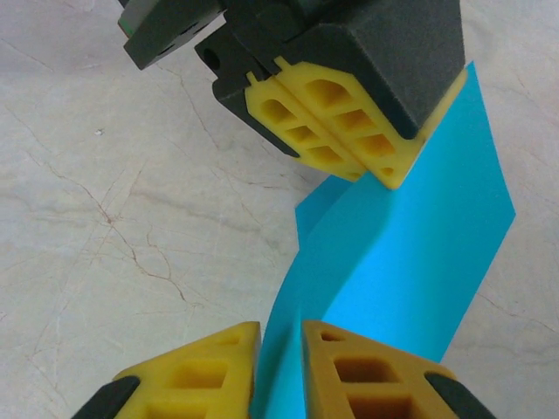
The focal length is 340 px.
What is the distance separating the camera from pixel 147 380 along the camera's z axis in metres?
0.063

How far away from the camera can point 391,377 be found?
0.065 m

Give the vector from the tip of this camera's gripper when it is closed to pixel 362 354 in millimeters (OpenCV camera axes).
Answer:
(17, -5, -22)

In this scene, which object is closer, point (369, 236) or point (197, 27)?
point (197, 27)

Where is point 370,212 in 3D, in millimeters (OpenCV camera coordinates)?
(31, 1, 112)

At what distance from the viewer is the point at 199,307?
14.8cm

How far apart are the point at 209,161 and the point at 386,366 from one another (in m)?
0.142

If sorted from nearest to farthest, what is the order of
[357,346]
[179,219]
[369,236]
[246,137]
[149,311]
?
[357,346]
[369,236]
[149,311]
[179,219]
[246,137]

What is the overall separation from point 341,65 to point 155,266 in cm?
11.9

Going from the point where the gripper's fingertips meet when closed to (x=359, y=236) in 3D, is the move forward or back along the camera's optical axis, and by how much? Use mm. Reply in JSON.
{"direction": "forward", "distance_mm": 19}

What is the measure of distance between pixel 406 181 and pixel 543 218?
147 millimetres

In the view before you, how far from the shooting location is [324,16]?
0.226ft

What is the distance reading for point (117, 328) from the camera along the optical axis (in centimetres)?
13.9

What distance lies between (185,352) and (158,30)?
0.081 meters

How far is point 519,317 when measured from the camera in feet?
0.562

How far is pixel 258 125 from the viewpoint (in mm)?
110

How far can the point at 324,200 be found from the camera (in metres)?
0.173

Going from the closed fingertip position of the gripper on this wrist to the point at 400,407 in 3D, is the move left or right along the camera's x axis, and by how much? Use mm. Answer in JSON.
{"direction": "right", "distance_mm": 20}

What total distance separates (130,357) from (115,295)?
0.026m

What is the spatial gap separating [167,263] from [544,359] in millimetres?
184

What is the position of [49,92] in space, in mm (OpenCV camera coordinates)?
(-125, -65, 188)

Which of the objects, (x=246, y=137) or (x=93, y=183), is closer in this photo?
(x=93, y=183)

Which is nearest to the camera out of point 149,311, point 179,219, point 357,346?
point 357,346

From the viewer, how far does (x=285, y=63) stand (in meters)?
0.079

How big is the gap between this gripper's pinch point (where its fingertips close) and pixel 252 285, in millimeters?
65

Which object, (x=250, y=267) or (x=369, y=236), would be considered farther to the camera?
(x=250, y=267)

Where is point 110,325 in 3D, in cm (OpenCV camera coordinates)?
(-6.7, 4.7, 13.9)
